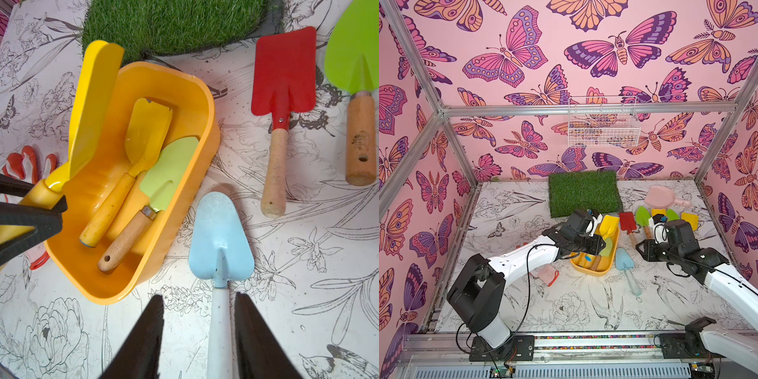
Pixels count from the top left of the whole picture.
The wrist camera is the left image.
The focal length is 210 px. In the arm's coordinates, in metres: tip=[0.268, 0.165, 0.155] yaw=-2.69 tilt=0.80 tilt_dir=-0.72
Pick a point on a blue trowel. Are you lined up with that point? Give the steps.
Blue trowel: pixel (221, 238)
Where the gripper would land, going straight down: (250, 273)
Gap right in the image ~ -0.030 m
Gap up in the image ~ 0.032 m
Image right, in the arm's axes = (cos(yaw), sin(yaw)) = (cos(-2.69), sin(-2.69)) = (-0.900, -0.436)
Image up, in the arm's axes = (-sin(yaw), cos(yaw)) = (0.436, -0.900)
Move = gap right * image right + gap up * image up = -0.030 * (-0.900, -0.436) + 0.032 * (0.436, -0.900) = (0.041, -0.016) m
Goal = tip + move = (0.268, 0.165) + (0.041, -0.016) = (0.309, 0.149) m
Length of the move = sqrt(0.041**2 + (-0.016)**2) = 0.044 m
Lined up (within 0.02 m)? 0.044 >= 0.02, so no
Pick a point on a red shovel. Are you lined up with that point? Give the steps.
Red shovel: pixel (283, 71)
Where the gripper would land, going straight down: (250, 273)
Gap right in the image ~ 0.049 m
Gap up in the image ~ 0.205 m
Image right, in the arm's axes = (cos(yaw), sin(yaw)) = (cos(-2.69), sin(-2.69)) = (-0.900, -0.436)
Image up, in the arm's axes = (-sin(yaw), cos(yaw)) = (0.436, -0.900)
Move = gap right * image right + gap up * image up = 0.049 * (-0.900, -0.436) + 0.205 * (0.436, -0.900) = (0.045, -0.206) m
Goal = tip + move = (0.268, 0.165) + (0.045, -0.206) = (0.313, -0.041) m
Length of the move = sqrt(0.045**2 + (-0.206)**2) = 0.211 m
Lined up (within 0.02 m)? 0.211 >= 0.02, so no
